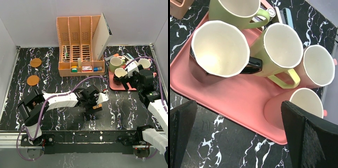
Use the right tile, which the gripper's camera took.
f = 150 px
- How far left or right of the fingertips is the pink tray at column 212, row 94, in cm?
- Left 5.7 centimetres
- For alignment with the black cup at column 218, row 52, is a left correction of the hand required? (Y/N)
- Y
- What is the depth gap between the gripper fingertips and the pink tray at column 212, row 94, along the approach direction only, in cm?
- 10.1 centimetres
